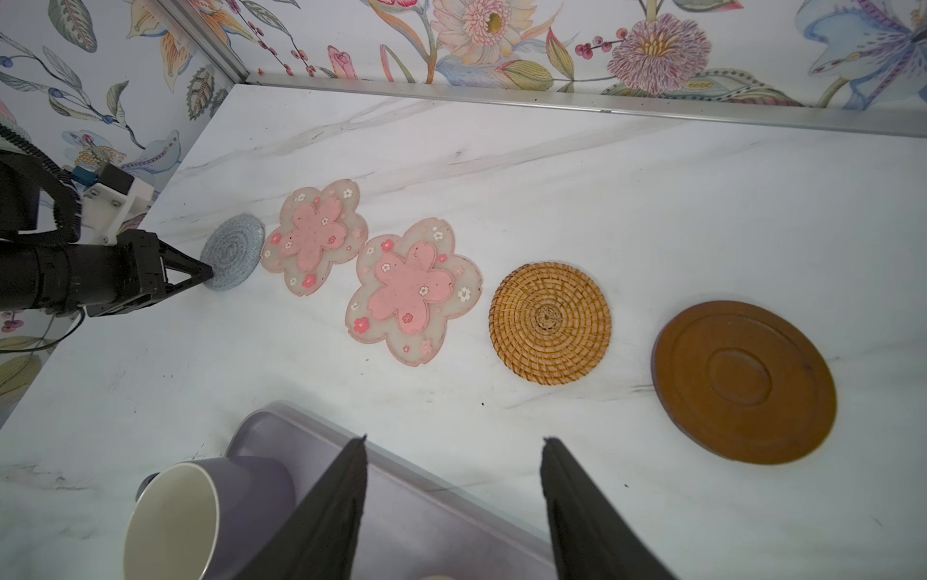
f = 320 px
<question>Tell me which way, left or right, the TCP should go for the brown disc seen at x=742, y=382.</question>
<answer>Right, no doubt.</answer>
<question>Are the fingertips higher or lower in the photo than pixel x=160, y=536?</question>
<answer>In the photo, the fingertips appear higher than pixel x=160, y=536.</answer>
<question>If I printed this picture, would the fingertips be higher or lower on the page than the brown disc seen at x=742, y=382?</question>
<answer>The fingertips are lower in the picture.</answer>
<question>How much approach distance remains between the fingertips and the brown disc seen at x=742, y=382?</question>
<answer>Looks like 0.123 m.</answer>
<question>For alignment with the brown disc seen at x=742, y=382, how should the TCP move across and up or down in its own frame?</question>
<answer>The gripper should go 0.215 m right and 0.085 m down.</answer>
